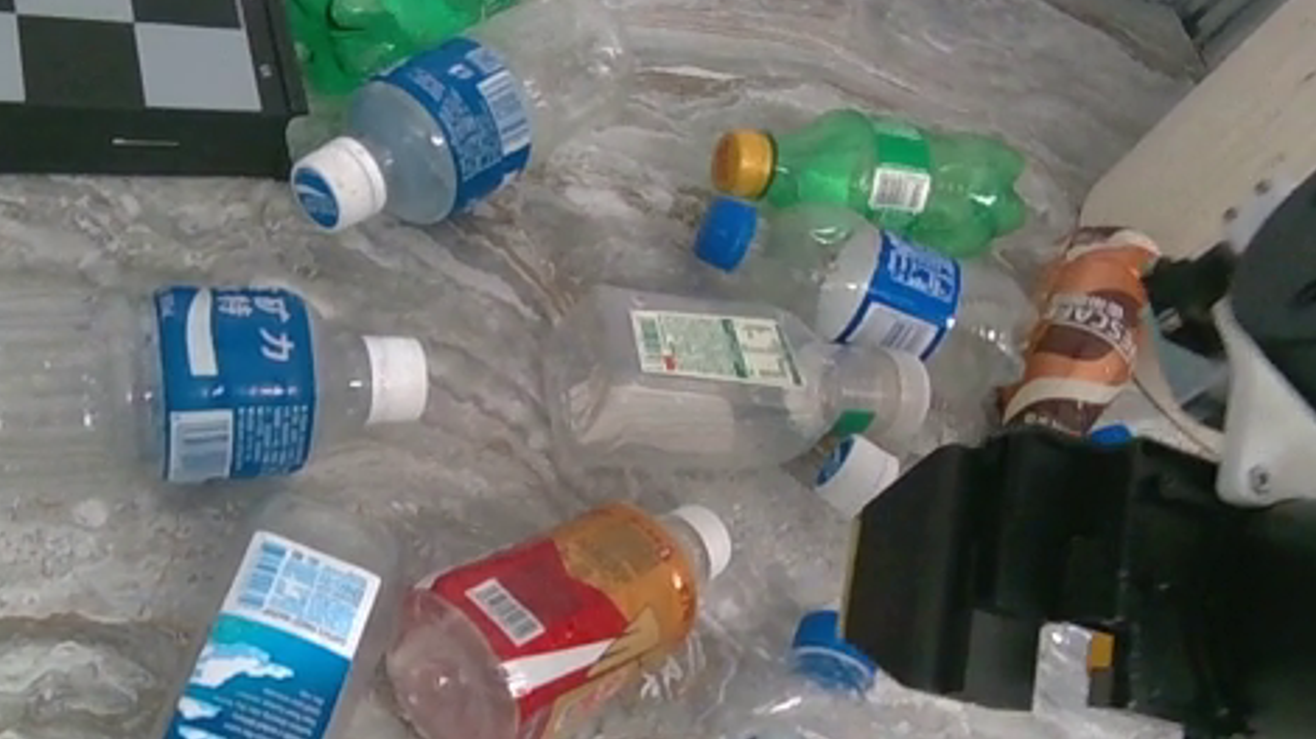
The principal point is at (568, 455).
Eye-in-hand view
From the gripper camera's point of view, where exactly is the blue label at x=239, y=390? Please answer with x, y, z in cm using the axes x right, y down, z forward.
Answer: (-10.1, -2.0, 33.8)
